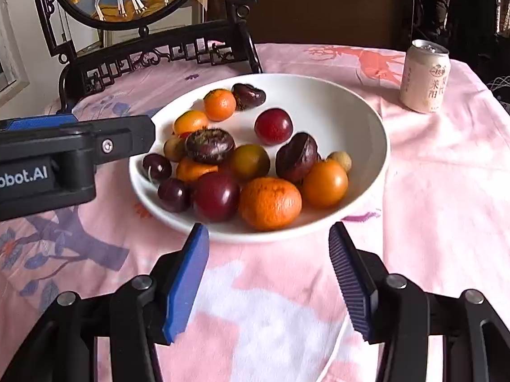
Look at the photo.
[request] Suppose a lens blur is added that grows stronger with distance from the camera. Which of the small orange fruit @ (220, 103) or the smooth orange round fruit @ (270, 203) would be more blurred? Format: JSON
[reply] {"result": "the small orange fruit"}
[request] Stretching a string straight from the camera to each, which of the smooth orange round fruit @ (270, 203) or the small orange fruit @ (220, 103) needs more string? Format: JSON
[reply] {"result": "the small orange fruit"}
